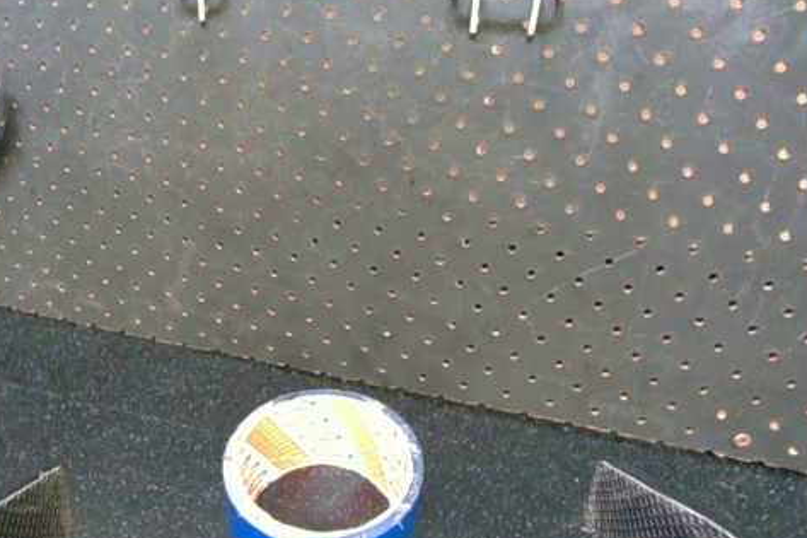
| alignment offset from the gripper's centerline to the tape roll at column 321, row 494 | left 1 centimetre and down 15 centimetres |
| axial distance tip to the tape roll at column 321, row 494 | 13 centimetres |
